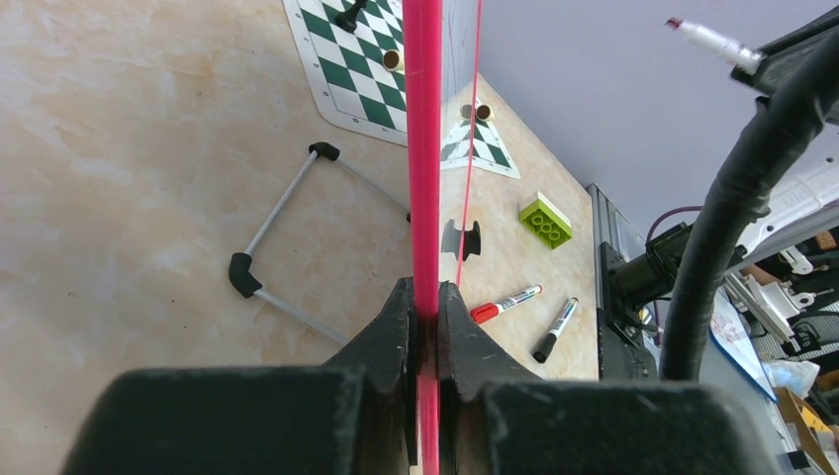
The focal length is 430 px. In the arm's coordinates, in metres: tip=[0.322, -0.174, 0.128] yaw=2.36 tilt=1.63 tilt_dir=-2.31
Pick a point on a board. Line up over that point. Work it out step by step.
Board: at (356, 89)
Spot straight below the gripper: (287, 403)
Offset right in the picture ≈ -0.004 m
Offset up in the picture ≈ 0.319 m
Picture right, in the arm's axes = (cos(yaw), sin(yaw)) = (cos(2.36), sin(2.36)) = (-0.710, 0.704)
Picture up, in the arm's axes = (-sin(yaw), cos(yaw)) = (-0.704, -0.710)
Move = offset right · picture right + offset up · picture up = -0.004 · (-0.710, 0.704) + 0.319 · (-0.704, -0.710) = (-0.222, -0.229) m
New position = tip + move = (0.322, -0.174) + (-0.222, -0.229) = (0.100, -0.403) m
Distance to move = √((-0.222)² + (-0.229)²) = 0.319 m
Lined up before moving (within 0.02 m)? 0.319 ≥ 0.02, so no
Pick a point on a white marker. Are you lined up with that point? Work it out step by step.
White marker: at (700, 35)
Spot straight below the gripper: (287, 403)
Offset right in the picture ≈ 0.096 m
Offset up in the picture ≈ 0.143 m
Picture right, in the arm's axes = (cos(yaw), sin(yaw)) = (cos(2.36), sin(2.36)) = (-0.710, 0.704)
Picture up, in the arm's axes = (-sin(yaw), cos(yaw)) = (-0.704, -0.710)
Move = offset right · picture right + offset up · picture up = 0.096 · (-0.710, 0.704) + 0.143 · (-0.704, -0.710) = (-0.169, -0.034) m
New position = tip + move = (0.322, -0.174) + (-0.169, -0.034) = (0.153, -0.208) m
Distance to move = √((-0.169)² + (-0.034)²) = 0.172 m
Lined up (within 0.02 m)? 0.172 ≥ 0.02, so no
